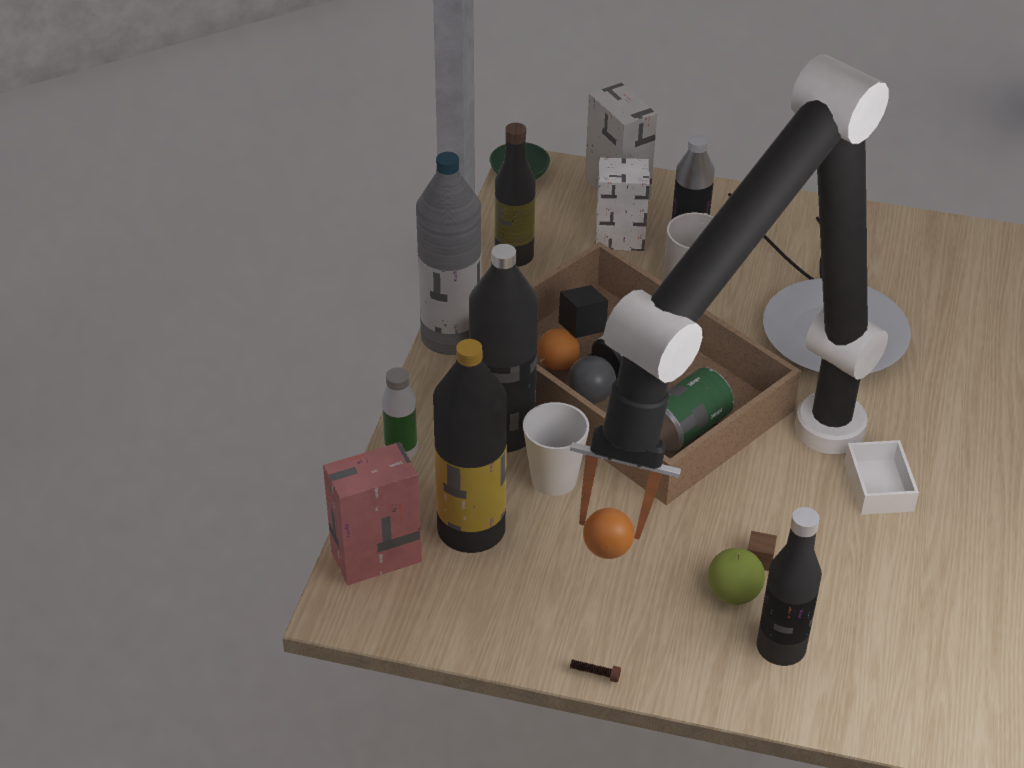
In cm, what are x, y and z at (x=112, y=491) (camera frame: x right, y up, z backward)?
(-79.6, -21.4, -338.5)

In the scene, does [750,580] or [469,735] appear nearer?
[750,580]

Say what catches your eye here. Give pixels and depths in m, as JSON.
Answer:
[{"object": "cube", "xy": [583, 311], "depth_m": 2.342}]

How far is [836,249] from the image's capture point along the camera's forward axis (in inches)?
79.32

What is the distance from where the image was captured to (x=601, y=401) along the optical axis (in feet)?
7.629

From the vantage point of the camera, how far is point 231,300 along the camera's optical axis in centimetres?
381.1

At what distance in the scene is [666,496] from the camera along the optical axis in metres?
2.202

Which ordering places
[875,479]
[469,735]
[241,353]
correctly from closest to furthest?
[875,479] → [469,735] → [241,353]

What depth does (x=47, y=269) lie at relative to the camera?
3885mm

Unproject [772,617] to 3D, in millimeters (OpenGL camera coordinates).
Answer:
(303, -272, -1979)

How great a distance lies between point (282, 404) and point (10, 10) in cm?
143.9

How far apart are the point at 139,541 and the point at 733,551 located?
157.2cm

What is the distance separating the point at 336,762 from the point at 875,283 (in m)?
1.228

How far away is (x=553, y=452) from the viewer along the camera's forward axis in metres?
2.151

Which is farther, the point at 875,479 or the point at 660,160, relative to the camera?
the point at 660,160

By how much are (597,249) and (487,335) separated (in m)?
0.398

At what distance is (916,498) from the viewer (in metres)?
2.192

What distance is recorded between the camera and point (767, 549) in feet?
6.944
